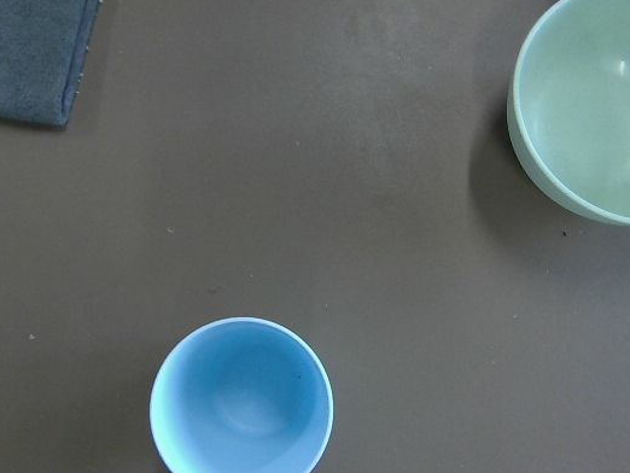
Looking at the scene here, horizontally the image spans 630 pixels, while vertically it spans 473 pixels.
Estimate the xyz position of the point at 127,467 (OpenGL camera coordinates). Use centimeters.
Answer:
(-10.4, -12.9, -30.9)

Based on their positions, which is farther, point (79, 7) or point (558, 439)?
point (79, 7)

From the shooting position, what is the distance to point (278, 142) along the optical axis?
0.34 metres

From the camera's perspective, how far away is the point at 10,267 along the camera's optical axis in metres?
0.33

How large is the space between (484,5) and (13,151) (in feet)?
1.00

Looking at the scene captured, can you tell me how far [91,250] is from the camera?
32.8cm

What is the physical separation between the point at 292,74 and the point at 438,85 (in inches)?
3.58

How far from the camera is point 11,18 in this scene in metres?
0.34

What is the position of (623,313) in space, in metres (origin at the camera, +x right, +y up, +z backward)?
(0.182, -0.045, -0.326)

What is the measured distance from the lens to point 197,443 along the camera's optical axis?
0.27 metres

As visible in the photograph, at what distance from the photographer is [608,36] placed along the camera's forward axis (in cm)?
32.1

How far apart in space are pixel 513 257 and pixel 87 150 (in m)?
0.26

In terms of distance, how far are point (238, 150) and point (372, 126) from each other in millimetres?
83

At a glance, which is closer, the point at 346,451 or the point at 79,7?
the point at 346,451

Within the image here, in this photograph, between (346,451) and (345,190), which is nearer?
(346,451)

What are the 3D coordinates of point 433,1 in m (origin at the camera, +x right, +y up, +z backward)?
(0.076, 0.150, -0.357)

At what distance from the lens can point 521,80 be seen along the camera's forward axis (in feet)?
0.98

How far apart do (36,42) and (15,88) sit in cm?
3.1

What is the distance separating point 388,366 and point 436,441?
0.05 meters

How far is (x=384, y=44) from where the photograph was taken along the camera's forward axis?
0.35 meters

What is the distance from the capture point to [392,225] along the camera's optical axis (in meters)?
0.33
